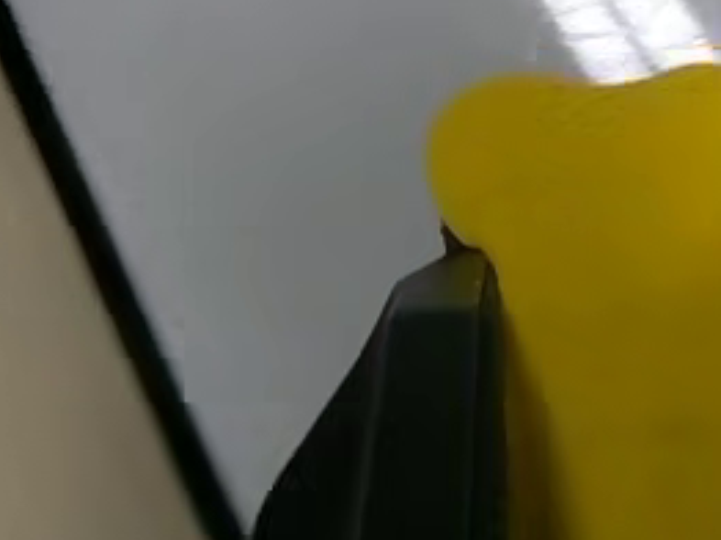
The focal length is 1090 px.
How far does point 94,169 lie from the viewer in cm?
14.7

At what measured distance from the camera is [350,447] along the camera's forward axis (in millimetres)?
72

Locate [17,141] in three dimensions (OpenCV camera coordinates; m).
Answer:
(-0.048, -0.019, 0.162)

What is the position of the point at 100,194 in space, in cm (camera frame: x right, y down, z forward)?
(-3.3, -1.0, 14.6)

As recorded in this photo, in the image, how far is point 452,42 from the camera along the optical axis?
0.450 feet

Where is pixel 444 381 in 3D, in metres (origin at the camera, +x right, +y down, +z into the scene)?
(0.006, 0.008, 0.075)

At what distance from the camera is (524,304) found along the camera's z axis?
94 mm

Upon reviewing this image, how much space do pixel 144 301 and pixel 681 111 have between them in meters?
0.074

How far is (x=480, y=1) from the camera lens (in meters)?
0.137

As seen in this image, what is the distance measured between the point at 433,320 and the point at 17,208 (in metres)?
0.093

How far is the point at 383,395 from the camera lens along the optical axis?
0.075 meters

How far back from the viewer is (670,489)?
8.6cm

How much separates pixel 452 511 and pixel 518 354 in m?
0.029

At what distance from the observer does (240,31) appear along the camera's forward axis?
145mm

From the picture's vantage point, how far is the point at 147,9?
0.149m
